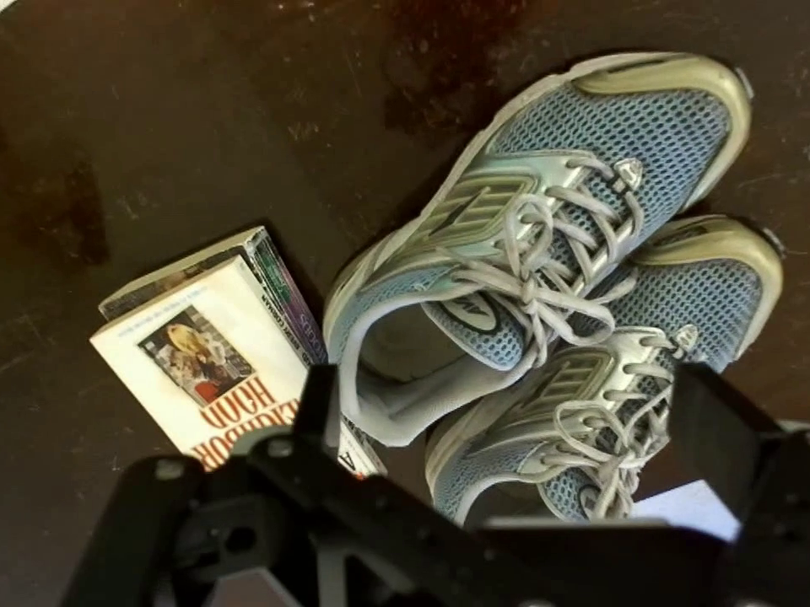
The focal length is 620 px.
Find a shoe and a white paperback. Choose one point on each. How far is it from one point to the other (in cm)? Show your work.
Shoe: pixel (612, 144), depth ≈ 29.6 cm
White paperback: pixel (196, 351), depth ≈ 36.9 cm
Gap in the image plane ≈ 24.5 cm
Depth gap = 36.9 − 29.6 = 7.3 cm
Straight-line distance = √(gap in the image plane² + depth gap²) = √(24.5² + 7.3²) = 25.6 cm
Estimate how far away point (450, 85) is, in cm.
34.4
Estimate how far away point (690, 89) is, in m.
0.287
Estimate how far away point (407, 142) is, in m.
0.359
